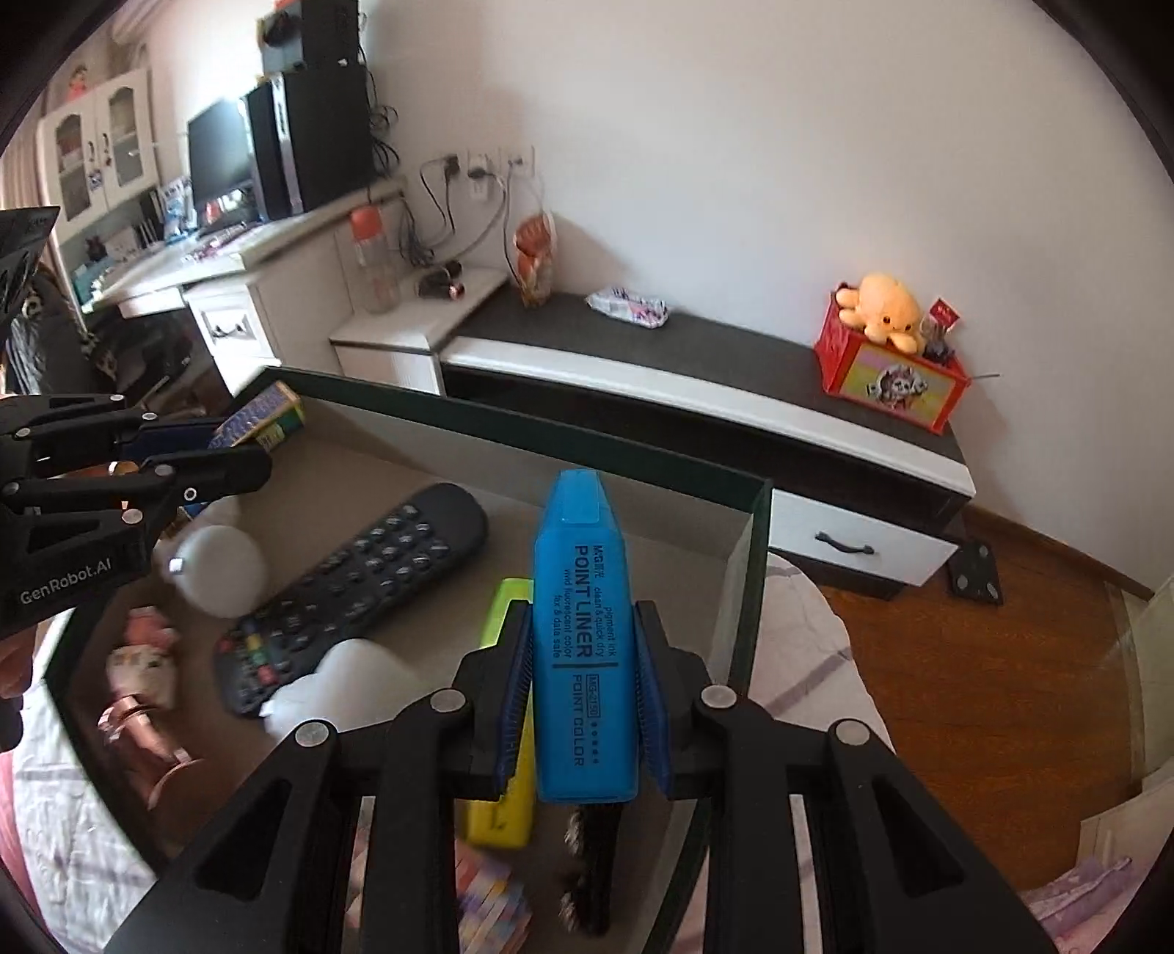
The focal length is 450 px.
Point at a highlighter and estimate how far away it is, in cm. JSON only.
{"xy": [585, 643], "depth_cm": 10.2}
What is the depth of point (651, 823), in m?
0.128
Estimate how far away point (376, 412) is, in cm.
21.1
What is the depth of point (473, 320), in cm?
97.4
